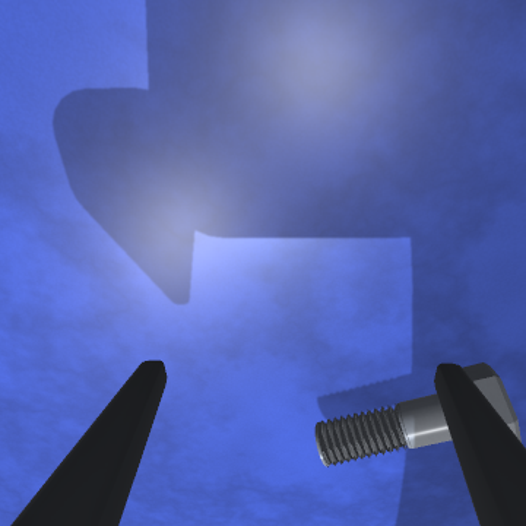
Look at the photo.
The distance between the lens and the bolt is 0.141 metres.
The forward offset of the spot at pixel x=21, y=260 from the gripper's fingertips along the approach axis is 0.025 metres.
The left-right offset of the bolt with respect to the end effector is 0.036 metres right.
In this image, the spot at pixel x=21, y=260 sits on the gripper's left.
